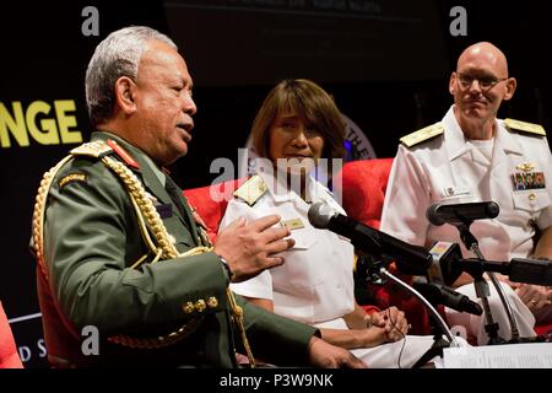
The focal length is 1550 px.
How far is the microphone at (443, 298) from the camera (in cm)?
322.8
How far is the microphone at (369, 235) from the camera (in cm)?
318.3
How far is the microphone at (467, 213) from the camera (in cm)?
344.6
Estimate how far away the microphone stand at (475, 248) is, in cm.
343.5
